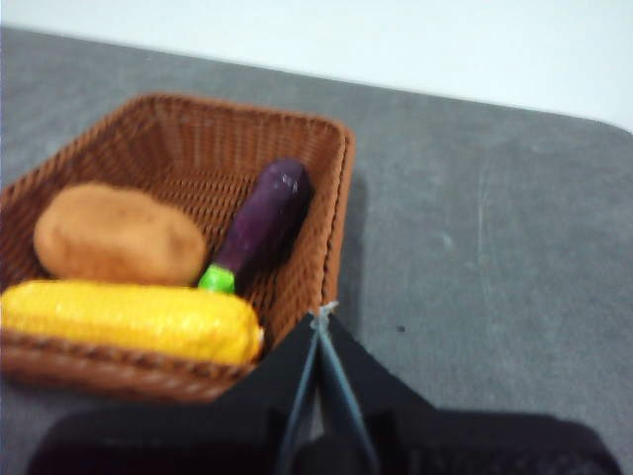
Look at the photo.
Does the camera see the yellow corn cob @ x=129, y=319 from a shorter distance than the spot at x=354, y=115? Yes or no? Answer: yes
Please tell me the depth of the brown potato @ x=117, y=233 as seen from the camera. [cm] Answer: 22.8cm
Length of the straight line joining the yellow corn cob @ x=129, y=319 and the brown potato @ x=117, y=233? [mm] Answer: 48mm
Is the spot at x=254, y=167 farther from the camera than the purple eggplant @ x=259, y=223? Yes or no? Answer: yes
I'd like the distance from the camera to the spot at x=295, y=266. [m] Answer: 0.278m
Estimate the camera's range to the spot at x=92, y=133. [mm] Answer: 324mm
